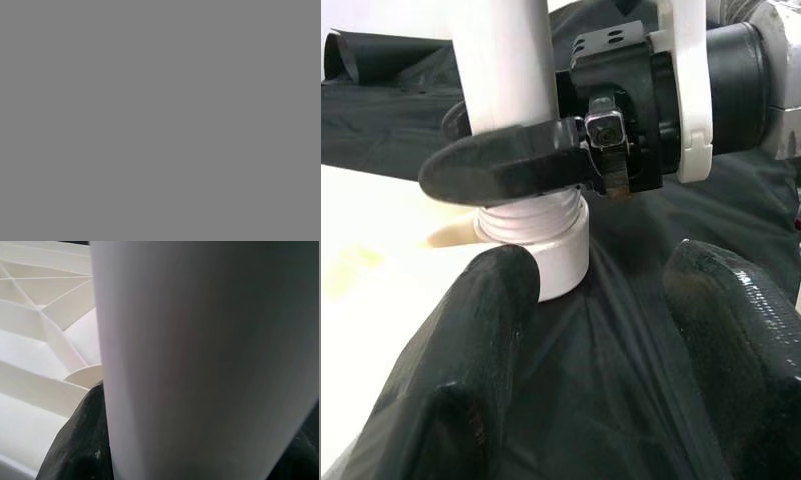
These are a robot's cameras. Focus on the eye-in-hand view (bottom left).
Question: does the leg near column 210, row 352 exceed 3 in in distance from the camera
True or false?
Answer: False

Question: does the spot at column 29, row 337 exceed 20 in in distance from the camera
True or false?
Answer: False

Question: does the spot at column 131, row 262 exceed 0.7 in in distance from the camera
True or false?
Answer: True

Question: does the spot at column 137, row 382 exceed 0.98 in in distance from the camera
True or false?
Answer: True

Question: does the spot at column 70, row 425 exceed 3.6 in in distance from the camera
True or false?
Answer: False

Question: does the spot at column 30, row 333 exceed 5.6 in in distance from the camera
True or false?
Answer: True

